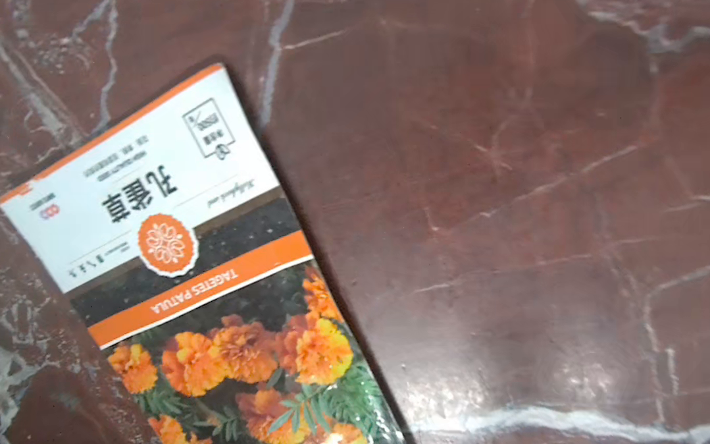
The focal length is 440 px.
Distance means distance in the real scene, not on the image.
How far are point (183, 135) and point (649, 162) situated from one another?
0.16m

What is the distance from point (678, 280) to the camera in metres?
0.14

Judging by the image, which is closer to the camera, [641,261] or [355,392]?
[641,261]

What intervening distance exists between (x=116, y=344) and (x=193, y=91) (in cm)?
11.2

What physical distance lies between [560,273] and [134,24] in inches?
6.57

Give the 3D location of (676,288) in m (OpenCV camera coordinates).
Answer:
(0.108, 0.021, 0.138)

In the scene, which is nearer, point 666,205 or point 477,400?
point 666,205

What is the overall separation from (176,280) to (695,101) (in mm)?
191

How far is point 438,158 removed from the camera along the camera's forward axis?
147 mm

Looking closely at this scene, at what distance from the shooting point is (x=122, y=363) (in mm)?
207

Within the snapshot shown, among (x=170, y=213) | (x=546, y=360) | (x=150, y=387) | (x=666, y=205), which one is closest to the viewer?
(x=666, y=205)

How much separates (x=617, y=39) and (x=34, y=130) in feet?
0.69

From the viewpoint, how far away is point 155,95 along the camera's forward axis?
16.9 centimetres

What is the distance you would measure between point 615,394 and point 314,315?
11.7cm

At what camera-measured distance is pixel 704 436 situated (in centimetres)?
14.9

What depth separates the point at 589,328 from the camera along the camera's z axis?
149 mm

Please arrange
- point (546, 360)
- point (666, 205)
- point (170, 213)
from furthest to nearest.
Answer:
point (170, 213)
point (546, 360)
point (666, 205)

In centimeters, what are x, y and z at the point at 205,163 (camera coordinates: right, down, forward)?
(-5.3, -2.0, 16.9)

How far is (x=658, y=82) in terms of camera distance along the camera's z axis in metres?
0.12

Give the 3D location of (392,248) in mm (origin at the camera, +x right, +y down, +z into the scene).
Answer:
(14, 9, 160)

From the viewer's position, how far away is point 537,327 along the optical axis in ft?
0.51

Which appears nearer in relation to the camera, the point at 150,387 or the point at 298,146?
the point at 298,146

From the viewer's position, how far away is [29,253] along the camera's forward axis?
206 mm
